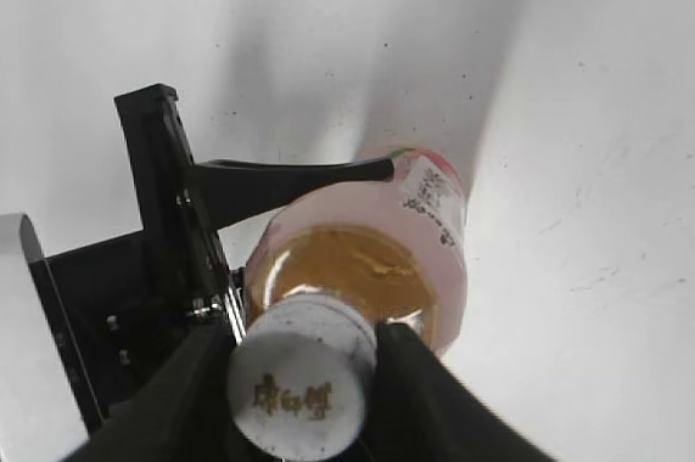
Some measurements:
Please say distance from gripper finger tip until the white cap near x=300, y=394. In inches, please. about 0.6in
